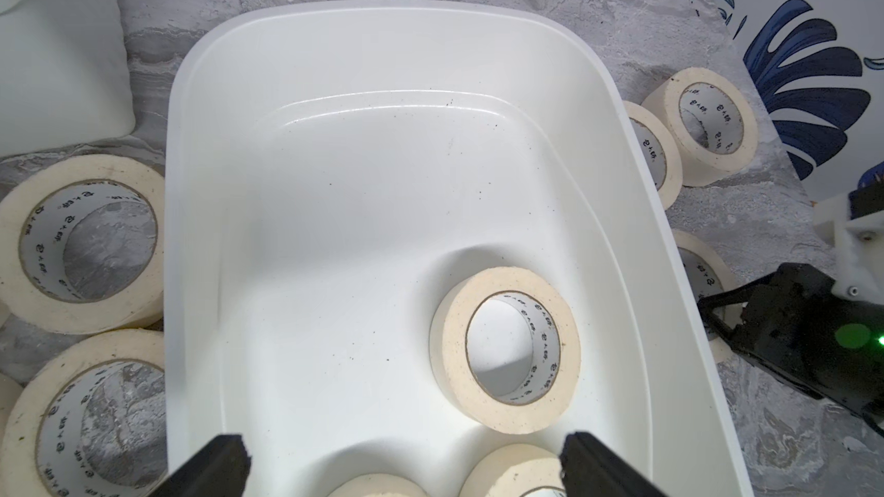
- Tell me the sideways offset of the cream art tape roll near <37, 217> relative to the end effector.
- Left 24.5 cm.
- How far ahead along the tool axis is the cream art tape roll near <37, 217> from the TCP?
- 15.7 cm.
